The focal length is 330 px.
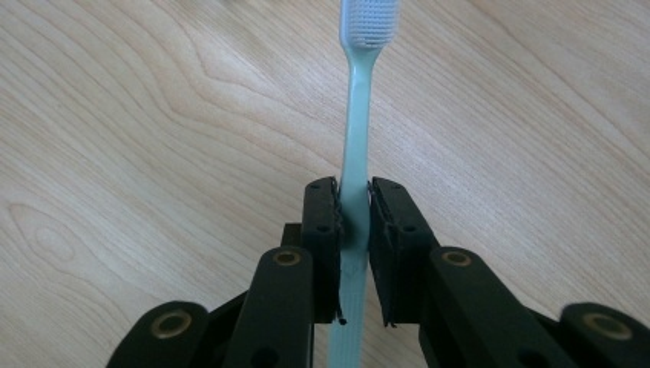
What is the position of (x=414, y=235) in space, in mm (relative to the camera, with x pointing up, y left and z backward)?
(-12, -20, -74)

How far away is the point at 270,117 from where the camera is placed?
0.16 meters

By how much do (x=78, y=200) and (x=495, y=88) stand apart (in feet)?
0.71

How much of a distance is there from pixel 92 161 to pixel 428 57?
17.7 centimetres

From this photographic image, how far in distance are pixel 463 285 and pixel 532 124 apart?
12.4cm

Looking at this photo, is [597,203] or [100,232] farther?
[100,232]

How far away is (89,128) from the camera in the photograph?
173 millimetres

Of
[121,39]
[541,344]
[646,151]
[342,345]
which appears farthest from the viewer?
[121,39]

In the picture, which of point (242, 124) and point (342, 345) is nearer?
point (342, 345)

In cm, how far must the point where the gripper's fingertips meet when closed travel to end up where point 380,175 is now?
5.1

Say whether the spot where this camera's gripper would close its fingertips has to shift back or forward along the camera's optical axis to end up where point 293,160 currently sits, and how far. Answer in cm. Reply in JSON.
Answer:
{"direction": "forward", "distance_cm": 5.0}

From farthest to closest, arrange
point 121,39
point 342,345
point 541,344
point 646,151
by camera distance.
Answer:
point 121,39
point 646,151
point 342,345
point 541,344

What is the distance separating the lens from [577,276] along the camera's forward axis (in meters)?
0.15

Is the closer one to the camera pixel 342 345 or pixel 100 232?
pixel 342 345

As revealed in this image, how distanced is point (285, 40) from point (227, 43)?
0.097 ft

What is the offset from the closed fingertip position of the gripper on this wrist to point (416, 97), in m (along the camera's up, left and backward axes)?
(0.048, -0.035, -0.045)

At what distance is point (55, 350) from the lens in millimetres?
173

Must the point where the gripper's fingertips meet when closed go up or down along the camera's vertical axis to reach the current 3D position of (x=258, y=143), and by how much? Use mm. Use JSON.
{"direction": "up", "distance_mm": 26}

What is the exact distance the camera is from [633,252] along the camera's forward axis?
0.15 metres

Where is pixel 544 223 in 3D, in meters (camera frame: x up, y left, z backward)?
(-0.018, -0.102, -0.153)

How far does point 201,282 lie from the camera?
0.546ft

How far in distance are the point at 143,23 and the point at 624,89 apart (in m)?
0.23

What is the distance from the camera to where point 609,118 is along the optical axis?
15.0 centimetres

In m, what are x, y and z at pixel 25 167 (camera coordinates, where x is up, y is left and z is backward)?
(0.008, 0.159, -0.176)

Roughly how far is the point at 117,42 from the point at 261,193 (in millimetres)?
110

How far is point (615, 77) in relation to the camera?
150 millimetres

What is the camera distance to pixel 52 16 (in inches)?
6.91
